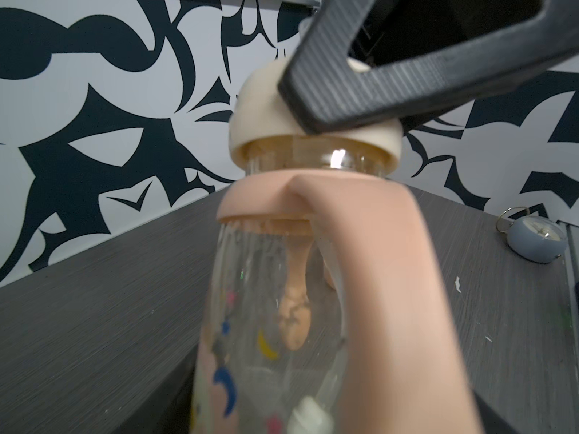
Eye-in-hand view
(1) 25 cm: is the spot at pixel (115, 364) farther than that from the camera? Write 1 for yes and 0 for no.
Solution: 1
(2) The spot at pixel (466, 304) is how far from the camera (cm)?
Solution: 37.2 cm.
(3) Looking at this photo, what's the depth of the spot at pixel (29, 99) (cm)?
Solution: 39.0 cm.
(4) Between the spot at pixel (321, 82) and the spot at pixel (23, 303), what's closest to the camera?
Solution: The spot at pixel (321, 82).
(5) Given 26 cm, is the spot at pixel (202, 158) nearer the camera than that? Write 1 for yes and 0 for no.
Solution: 0
(6) Depth estimate for the spot at pixel (34, 106), please. [cm]
Solution: 39.7 cm.
